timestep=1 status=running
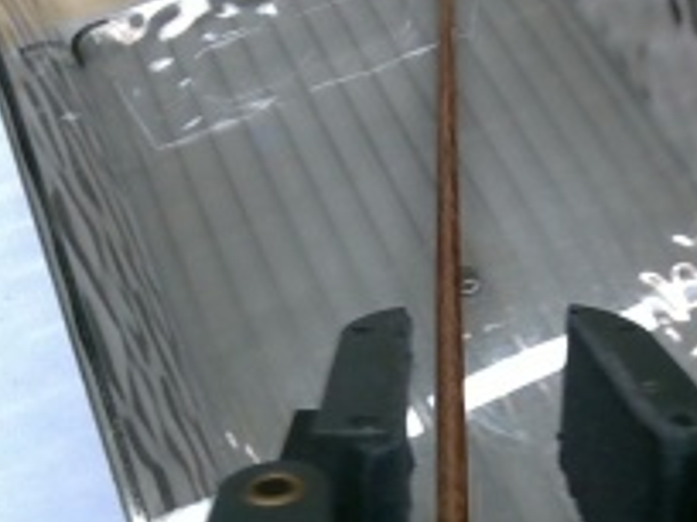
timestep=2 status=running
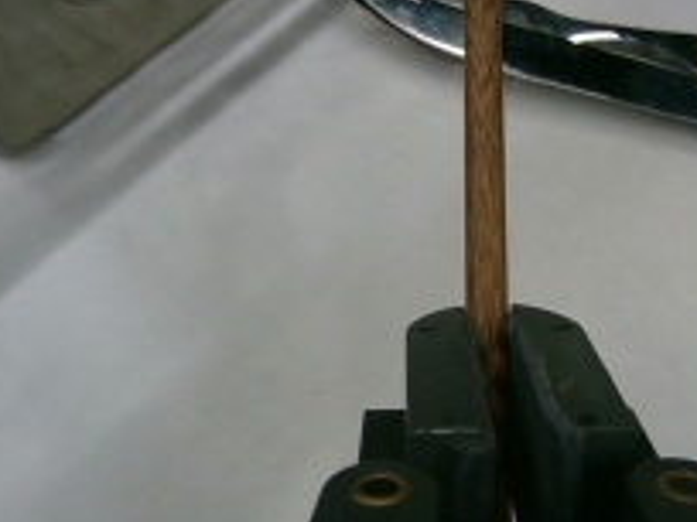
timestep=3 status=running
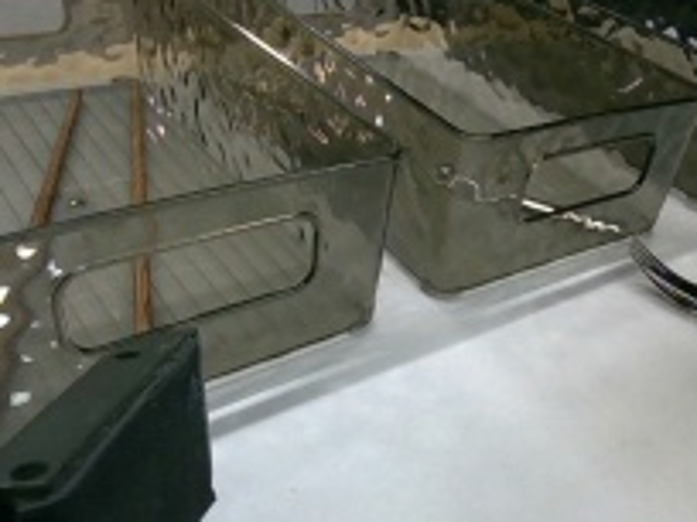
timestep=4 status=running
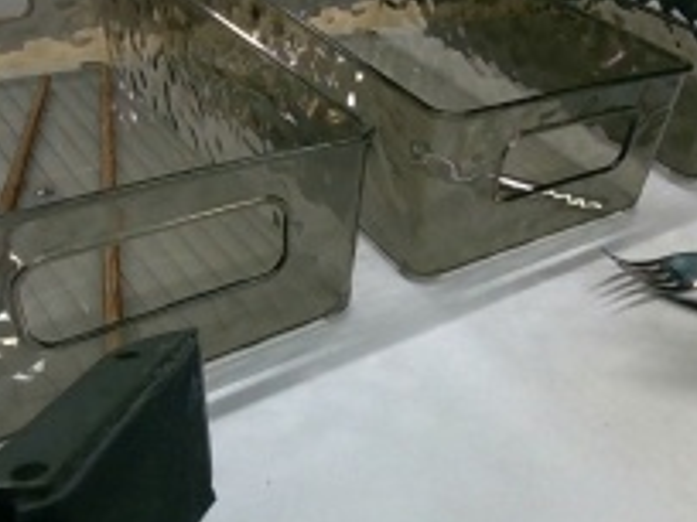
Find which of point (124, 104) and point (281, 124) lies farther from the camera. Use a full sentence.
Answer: Comparing how far point (124, 104) and point (281, 124) are from the camera, the farther is point (124, 104).
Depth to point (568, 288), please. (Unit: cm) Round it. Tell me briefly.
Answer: The z-distance from the camera to point (568, 288) is 31cm.
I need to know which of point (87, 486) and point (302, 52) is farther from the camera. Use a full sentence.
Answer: Between point (87, 486) and point (302, 52), the greater distance from the camera belongs to point (302, 52).
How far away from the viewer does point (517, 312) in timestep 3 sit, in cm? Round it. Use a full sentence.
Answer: The range from the camera to point (517, 312) in timestep 3 is 31cm.
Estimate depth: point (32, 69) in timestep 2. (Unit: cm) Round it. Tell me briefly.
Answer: Point (32, 69) in timestep 2 appears at a camera distance of 18cm.
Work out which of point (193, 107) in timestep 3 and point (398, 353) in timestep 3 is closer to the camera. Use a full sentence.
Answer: Of point (193, 107) in timestep 3 and point (398, 353) in timestep 3, nearest the camera position is point (398, 353) in timestep 3.
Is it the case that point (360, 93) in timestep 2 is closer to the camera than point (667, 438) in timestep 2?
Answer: No.
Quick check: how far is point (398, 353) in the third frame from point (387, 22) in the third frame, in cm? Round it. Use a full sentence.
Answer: The vector from point (398, 353) in the third frame to point (387, 22) in the third frame has a length of 33cm.
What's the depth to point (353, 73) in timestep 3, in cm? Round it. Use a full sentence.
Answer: From where the picture was taken, point (353, 73) in timestep 3 is about 32cm away.
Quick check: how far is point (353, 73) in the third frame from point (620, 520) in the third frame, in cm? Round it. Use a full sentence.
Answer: Between point (353, 73) in the third frame and point (620, 520) in the third frame, the distance is 21cm.
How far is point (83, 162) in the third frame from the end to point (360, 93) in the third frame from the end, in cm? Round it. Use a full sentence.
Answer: distance from point (83, 162) in the third frame from the end to point (360, 93) in the third frame from the end is roughly 7cm
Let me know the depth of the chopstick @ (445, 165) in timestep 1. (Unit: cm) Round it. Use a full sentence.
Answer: Relative to the camera, the chopstick @ (445, 165) in timestep 1 sits at a depth of 21cm.
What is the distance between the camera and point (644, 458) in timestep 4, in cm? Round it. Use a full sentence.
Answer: Seen from the camera, point (644, 458) in timestep 4 lies at a depth of 24cm.
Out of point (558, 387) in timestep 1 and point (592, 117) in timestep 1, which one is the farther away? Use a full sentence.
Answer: Depth comparison of point (558, 387) in timestep 1 and point (592, 117) in timestep 1: the farther is point (592, 117) in timestep 1.
